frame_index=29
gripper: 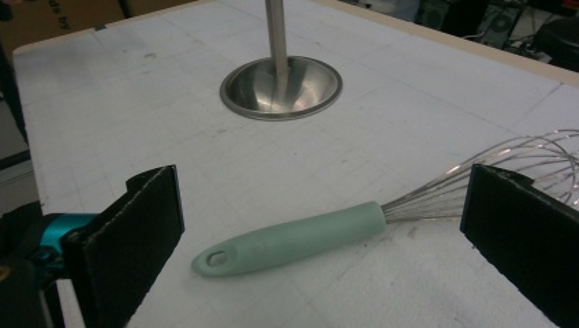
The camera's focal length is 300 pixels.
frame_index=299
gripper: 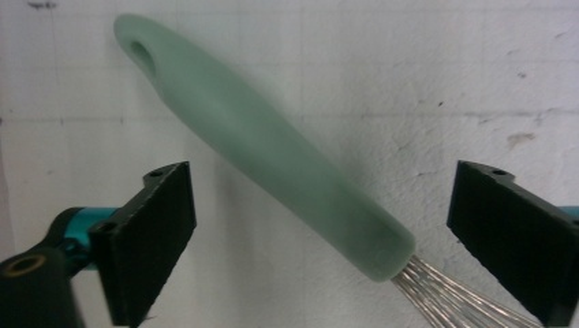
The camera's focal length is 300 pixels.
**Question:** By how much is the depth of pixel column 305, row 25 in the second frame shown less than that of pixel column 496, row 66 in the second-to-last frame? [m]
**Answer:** 0.25 meters

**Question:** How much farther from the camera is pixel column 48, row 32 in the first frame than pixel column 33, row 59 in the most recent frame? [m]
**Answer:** 1.49 meters

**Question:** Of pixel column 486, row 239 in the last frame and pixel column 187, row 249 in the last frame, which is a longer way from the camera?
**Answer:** pixel column 187, row 249 in the last frame

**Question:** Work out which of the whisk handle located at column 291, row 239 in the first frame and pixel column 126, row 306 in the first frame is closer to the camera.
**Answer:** pixel column 126, row 306 in the first frame

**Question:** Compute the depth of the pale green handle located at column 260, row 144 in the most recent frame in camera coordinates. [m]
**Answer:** 0.10 meters

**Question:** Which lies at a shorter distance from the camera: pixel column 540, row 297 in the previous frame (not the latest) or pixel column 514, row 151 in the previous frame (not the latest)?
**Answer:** pixel column 540, row 297 in the previous frame (not the latest)

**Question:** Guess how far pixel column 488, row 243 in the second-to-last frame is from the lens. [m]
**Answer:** 0.08 meters

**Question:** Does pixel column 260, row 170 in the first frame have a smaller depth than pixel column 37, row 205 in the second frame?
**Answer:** no

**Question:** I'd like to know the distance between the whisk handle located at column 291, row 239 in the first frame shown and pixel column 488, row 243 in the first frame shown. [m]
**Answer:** 0.12 meters

